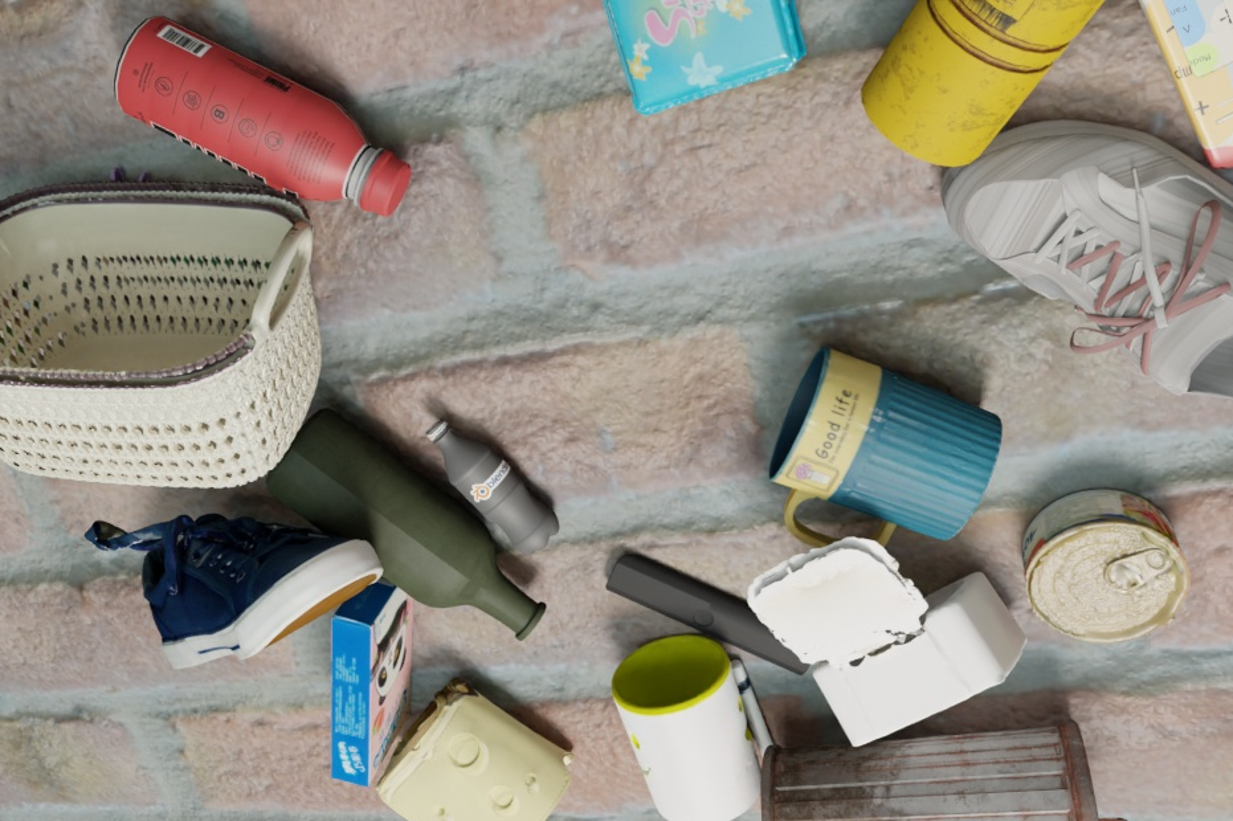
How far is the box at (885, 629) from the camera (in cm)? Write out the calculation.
Edge pixels: (802, 662), (984, 573)
Actual size: about 12.0 cm
Apparent size = sqrt((984 - 802)^2 + (662 - 573)^2) = 203 px
Focal length: about 1220 px
Depth = focal length * actual size / apparent size = 1220 * 12.0 / 203 = 72.1 cm
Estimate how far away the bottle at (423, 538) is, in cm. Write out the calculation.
Edge pixels: (292, 442), (538, 622)
Actual size: about 20.9 cm
Apparent size = sqrt((538 - 292)^2 + (622 - 442)^2) = 305 px
Depth = focal length * actual size / apparent size = 1220 * 20.9 / 305 = 83.6 cm
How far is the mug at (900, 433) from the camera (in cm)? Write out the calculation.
Edge pixels: (782, 423), (978, 505)
Actual size: about 12.4 cm
Apparent size = sqrt((978 - 782)^2 + (505 - 423)^2) = 212 px
Depth = focal length * actual size / apparent size = 1220 * 12.4 / 212 = 71.4 cm
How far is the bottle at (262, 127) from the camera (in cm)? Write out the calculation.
Edge pixels: (121, 54), (404, 195)
Actual size: about 18.8 cm
Apparent size = sqrt((404 - 121)^2 + (195 - 54)^2) = 316 px
Depth = focal length * actual size / apparent size = 1220 * 18.8 / 316 = 72.6 cm
